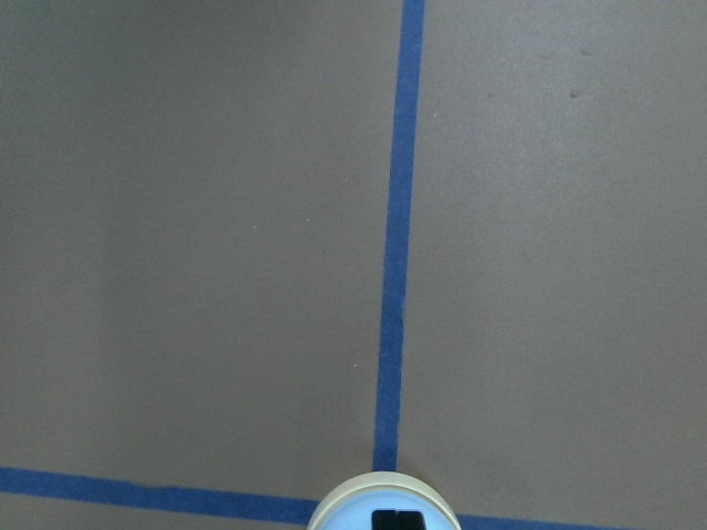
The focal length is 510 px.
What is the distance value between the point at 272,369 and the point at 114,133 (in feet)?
0.434

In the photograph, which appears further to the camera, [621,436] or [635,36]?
[635,36]

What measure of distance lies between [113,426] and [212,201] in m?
0.108

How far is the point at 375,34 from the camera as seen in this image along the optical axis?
24.1 centimetres

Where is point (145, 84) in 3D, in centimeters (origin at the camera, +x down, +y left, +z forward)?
(-8.4, 9.8, 24.0)

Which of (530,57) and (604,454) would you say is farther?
(530,57)

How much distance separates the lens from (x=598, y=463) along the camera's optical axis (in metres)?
0.215

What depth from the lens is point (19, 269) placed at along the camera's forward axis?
0.758ft

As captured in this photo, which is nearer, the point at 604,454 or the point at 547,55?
the point at 604,454

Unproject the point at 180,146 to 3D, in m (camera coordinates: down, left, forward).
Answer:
(-0.054, 0.080, 0.236)

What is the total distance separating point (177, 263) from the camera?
0.229 metres

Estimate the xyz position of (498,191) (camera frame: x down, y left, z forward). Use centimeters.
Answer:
(-3.2, -6.6, 23.1)

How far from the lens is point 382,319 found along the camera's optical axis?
0.737 ft

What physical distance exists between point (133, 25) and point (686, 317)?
0.943 ft

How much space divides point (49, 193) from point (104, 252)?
0.128ft

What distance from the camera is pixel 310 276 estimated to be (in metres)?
0.227

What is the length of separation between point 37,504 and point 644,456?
0.262m

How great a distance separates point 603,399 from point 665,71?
0.154 m

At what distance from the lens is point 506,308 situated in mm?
224

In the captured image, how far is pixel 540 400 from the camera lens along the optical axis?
0.719 feet

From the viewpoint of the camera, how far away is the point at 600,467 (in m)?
0.215
